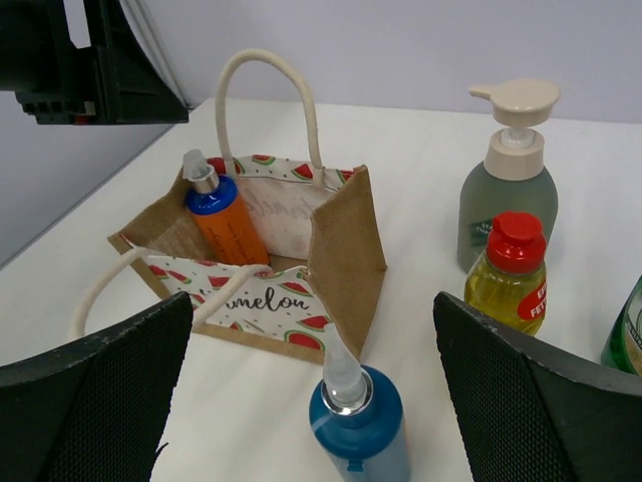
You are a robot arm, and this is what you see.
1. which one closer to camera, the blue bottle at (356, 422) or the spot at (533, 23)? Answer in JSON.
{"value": "blue bottle at (356, 422)"}
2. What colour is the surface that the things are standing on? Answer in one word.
White
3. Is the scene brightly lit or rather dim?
Rather dim and evenly lit
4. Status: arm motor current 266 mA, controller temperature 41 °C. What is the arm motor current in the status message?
The arm motor current is 266 mA.
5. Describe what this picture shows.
A gripper's dark jaws are over a white surface with several bottles and a watermelon-patterned bag that has an orange and blue bottle inside.
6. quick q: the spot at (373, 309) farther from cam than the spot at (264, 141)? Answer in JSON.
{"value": false}
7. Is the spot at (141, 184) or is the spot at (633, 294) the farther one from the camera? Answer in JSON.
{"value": "spot at (141, 184)"}
